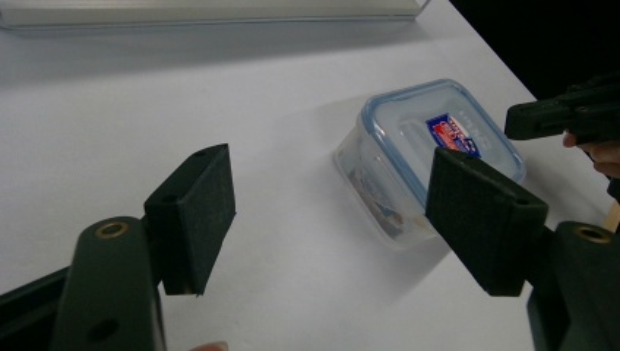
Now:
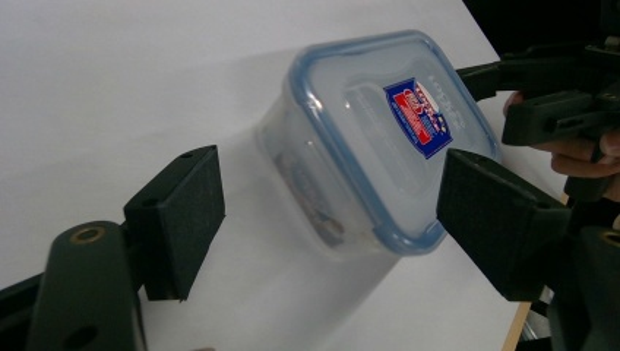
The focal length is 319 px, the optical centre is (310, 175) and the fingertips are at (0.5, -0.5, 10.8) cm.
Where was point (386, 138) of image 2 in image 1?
[430, 154]
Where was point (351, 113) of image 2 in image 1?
[404, 138]
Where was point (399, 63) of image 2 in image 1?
[436, 103]
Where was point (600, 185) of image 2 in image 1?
out of view
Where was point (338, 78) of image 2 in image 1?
[394, 115]
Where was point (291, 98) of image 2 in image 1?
[363, 129]
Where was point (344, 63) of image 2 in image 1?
[397, 106]
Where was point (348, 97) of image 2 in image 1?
[402, 128]
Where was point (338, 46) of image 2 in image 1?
[392, 94]
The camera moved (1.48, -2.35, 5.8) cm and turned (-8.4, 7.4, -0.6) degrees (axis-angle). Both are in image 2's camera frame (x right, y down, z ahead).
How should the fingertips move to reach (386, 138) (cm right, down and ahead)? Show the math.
Same point in image 1: (430, 154)
Lens distortion: small
Without the rotation = (430, 154) rotated by (8.4, -7.4, 0.6) degrees = (387, 109)
Disparity in y = 109 - 138 = -29 px
Pixels from centre = 109 - 175 = -66 px
Depth = (focal length × move down - pixels from centre × move ahead) / disparity = (319 × (-2.35) - (-66) × 5.8) / (-29) = (-749.65 - (-382.8)) / (-29) = -366.85 / (-29) = 12.7 cm
Right of the camera = (x - centre x) × depth / focal length = (386 - 310) × 12.7 / 319 = 3.0 cm
Down from the camera = (y - centre y) × depth / focal length = (138 - 175) × 12.7 / 319 = -1.5 cm
From the fingertips = (right, down, depth) - fingertips = (3.0, -1.5, 12.7) - (0.5, -0.5, 10.8) = (2.5, -1.0, 1.9) cm
Is that point where the fingertips would close? no
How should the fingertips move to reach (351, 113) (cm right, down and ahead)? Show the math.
Same point in image 1: (404, 138)
Lens distortion: small
Without the rotation = (404, 138) rotated by (8.4, -7.4, 0.6) degrees = (363, 92)
Disparity in y = 92 - 113 = -21 px
Pixels from centre = 92 - 175 = -83 px
Depth = (focal length × move down - pixels from centre × move ahead) / disparity = (319 × (-2.35) - (-83) × 5.8) / (-21) = (-749.65 - (-481.4)) / (-21) = -268.25 / (-21) = 12.8 cm
Right of the camera = (x - centre x) × depth / focal length = (351 - 310) × 12.8 / 319 = 1.6 cm
Down from the camera = (y - centre y) × depth / focal length = (113 - 175) × 12.8 / 319 = -2.5 cm
From the fingertips = (right, down, depth) - fingertips = (1.6, -2.5, 12.8) - (0.5, -0.5, 10.8) = (1.1, -2.0, 2.0) cm
Is that point where the fingertips would close? no
